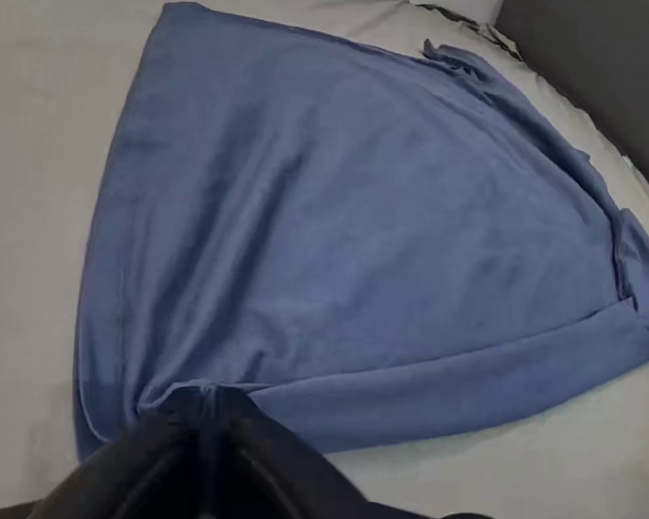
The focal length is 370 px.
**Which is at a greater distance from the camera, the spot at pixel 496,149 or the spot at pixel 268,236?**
Looks like the spot at pixel 496,149.

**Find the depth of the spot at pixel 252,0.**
0.528 meters or so.

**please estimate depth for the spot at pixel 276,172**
Somewhere near 0.232 meters.

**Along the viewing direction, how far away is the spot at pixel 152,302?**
About 0.149 meters from the camera.

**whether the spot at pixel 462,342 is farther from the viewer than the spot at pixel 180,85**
no

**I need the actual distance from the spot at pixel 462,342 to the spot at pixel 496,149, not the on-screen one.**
Around 0.275 meters.

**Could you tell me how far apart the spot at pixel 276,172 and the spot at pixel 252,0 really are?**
Around 0.492 meters, point to point.

